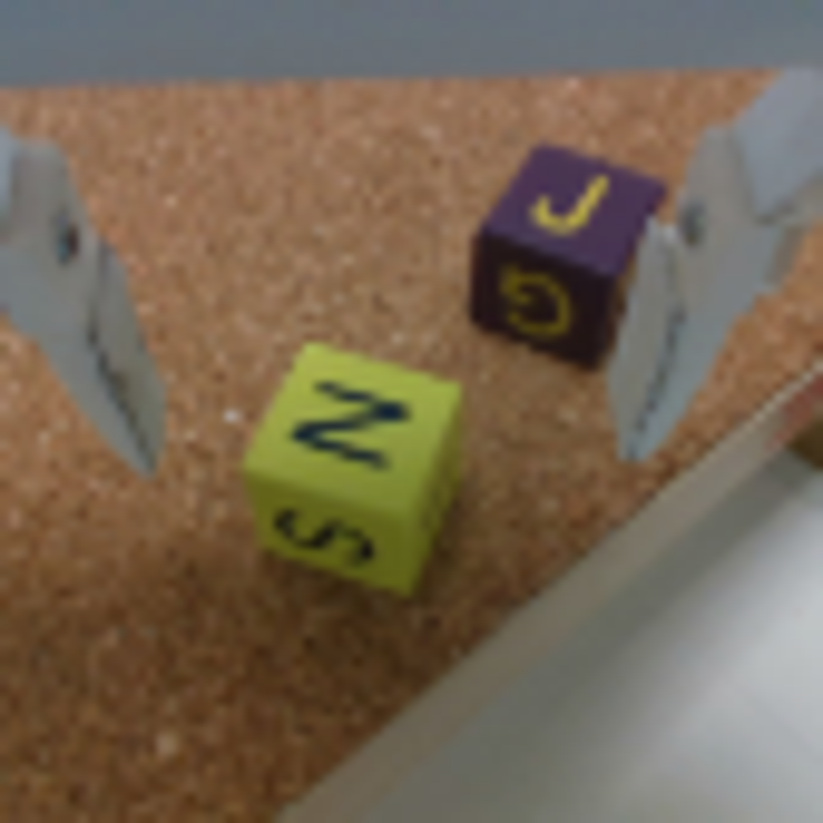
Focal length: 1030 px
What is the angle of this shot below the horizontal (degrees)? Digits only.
52
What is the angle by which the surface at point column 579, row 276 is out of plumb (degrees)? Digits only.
2
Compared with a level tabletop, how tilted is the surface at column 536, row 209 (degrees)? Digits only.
0
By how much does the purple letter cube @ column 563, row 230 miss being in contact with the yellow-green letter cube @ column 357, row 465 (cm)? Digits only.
4.4
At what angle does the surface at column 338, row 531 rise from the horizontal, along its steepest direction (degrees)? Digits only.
90
